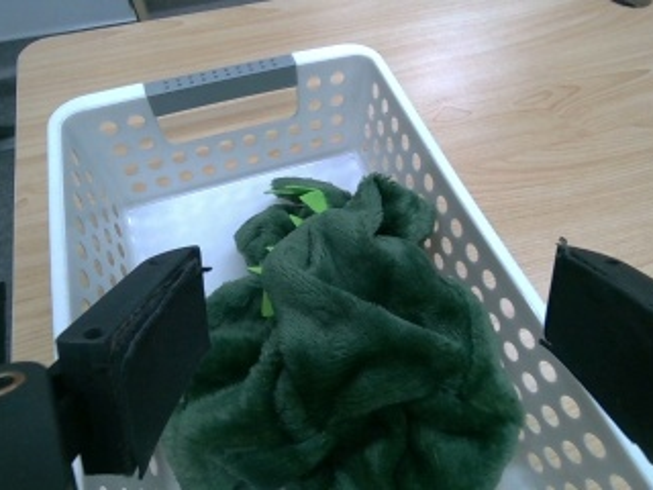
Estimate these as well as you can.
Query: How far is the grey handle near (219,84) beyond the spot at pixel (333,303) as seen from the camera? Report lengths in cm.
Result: 7.8cm
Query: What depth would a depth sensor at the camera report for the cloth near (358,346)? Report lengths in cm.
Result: 15.0cm
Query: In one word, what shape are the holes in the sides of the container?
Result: Round
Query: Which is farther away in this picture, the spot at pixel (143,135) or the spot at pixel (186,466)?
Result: the spot at pixel (143,135)
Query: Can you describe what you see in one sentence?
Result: A white plastic basket with a grey handle sits on a light wooden surface, holding a crumpled dark green fuzzy cloth with some bright green bits on it, with black gripper parts at the edges of the view.
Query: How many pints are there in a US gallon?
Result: There are eight pints in a US gallon.
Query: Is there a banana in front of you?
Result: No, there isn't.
